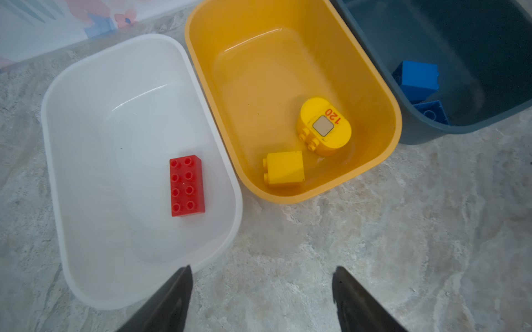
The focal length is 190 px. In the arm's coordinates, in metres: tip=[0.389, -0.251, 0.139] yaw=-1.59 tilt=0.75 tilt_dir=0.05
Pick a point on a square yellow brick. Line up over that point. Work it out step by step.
Square yellow brick: at (283, 169)
Where the gripper would land: (267, 250)
Error right in the image ≈ 0.019 m
Error up in the image ≈ 0.078 m
Image right, in the arm's axes = (cos(yaw), sin(yaw)) = (cos(-1.59), sin(-1.59)) = (-0.019, -1.000)
Image up, in the arm's axes = (-sin(yaw), cos(yaw)) = (1.000, -0.019)
Move = error right * image right + error up * image up = 0.019 * (-0.019, -1.000) + 0.078 * (1.000, -0.019) = (0.078, -0.020) m
Target = tip + move = (0.389, -0.251) + (0.078, -0.020) = (0.467, -0.271) m
Length of the move = sqrt(0.078^2 + (-0.020)^2) = 0.081 m
Lined up before moving (within 0.02 m)? 0.081 >= 0.02, so no
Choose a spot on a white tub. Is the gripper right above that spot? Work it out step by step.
White tub: at (52, 144)
Where the gripper would land: (267, 250)
Error right in the image ≈ -0.214 m
Error up in the image ≈ 0.101 m
Image right, in the arm's axes = (cos(yaw), sin(yaw)) = (cos(-1.59), sin(-1.59)) = (-0.019, -1.000)
Image up, in the arm's axes = (-sin(yaw), cos(yaw)) = (1.000, -0.019)
Move = error right * image right + error up * image up = -0.214 * (-0.019, -1.000) + 0.101 * (1.000, -0.019) = (0.105, 0.212) m
Target = tip + move = (0.389, -0.251) + (0.105, 0.212) = (0.494, -0.039) m
Length of the move = sqrt(0.105^2 + 0.212^2) = 0.237 m
Lined up (within 0.02 m)? 0.237 >= 0.02, so no
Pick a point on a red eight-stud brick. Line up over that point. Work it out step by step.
Red eight-stud brick: at (187, 185)
Where the gripper would land: (267, 250)
Error right in the image ≈ -0.089 m
Error up in the image ≈ 0.067 m
Image right, in the arm's axes = (cos(yaw), sin(yaw)) = (cos(-1.59), sin(-1.59)) = (-0.019, -1.000)
Image up, in the arm's axes = (-sin(yaw), cos(yaw)) = (1.000, -0.019)
Move = error right * image right + error up * image up = -0.089 * (-0.019, -1.000) + 0.067 * (1.000, -0.019) = (0.069, 0.088) m
Target = tip + move = (0.389, -0.251) + (0.069, 0.088) = (0.458, -0.163) m
Length of the move = sqrt(0.069^2 + 0.088^2) = 0.112 m
Lined up before moving (within 0.02 m)? 0.112 >= 0.02, so no
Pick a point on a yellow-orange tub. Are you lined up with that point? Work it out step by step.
Yellow-orange tub: at (287, 57)
Where the gripper would land: (267, 250)
Error right in the image ≈ 0.034 m
Error up in the image ≈ 0.242 m
Image right, in the arm's axes = (cos(yaw), sin(yaw)) = (cos(-1.59), sin(-1.59)) = (-0.019, -1.000)
Image up, in the arm's axes = (-sin(yaw), cos(yaw)) = (1.000, -0.019)
Move = error right * image right + error up * image up = 0.034 * (-0.019, -1.000) + 0.242 * (1.000, -0.019) = (0.241, -0.039) m
Target = tip + move = (0.389, -0.251) + (0.241, -0.039) = (0.630, -0.290) m
Length of the move = sqrt(0.241^2 + (-0.039)^2) = 0.244 m
Lined up (within 0.02 m)? 0.244 >= 0.02, so no
